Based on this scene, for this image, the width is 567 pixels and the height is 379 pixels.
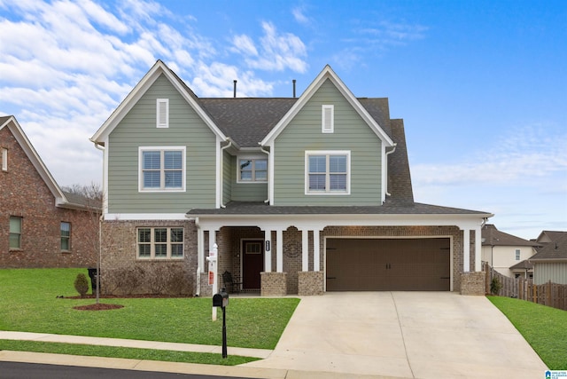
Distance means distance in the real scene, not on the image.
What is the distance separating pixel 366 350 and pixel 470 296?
951 cm

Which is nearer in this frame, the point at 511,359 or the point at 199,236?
the point at 511,359

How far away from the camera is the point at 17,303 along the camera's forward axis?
2050 centimetres

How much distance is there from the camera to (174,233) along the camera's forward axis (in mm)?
24938

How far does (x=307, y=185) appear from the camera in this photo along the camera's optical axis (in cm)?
2538

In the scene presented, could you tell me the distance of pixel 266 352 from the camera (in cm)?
1457

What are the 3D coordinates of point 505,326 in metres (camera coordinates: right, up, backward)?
(6.56, -4.03, -18.06)

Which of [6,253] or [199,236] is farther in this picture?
[6,253]

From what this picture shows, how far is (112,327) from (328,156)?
1207cm

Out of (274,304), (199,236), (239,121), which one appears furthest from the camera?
(239,121)

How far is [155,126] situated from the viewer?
25109 mm

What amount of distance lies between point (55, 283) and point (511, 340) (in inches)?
804

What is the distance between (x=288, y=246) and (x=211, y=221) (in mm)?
3326

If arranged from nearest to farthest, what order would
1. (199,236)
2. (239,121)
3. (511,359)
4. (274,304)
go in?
(511,359) → (274,304) → (199,236) → (239,121)

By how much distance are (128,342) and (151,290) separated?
907 cm

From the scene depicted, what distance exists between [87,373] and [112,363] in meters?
1.02

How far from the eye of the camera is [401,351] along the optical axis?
15141 millimetres

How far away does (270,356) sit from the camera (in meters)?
14.2

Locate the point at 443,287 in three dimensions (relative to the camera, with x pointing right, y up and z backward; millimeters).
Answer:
(6634, -4043, -25344)

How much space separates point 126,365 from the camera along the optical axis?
12.8 meters

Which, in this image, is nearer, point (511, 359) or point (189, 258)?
point (511, 359)

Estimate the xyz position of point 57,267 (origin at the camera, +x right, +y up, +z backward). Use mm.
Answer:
(-12817, -4415, -34594)

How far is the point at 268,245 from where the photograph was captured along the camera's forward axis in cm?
2402
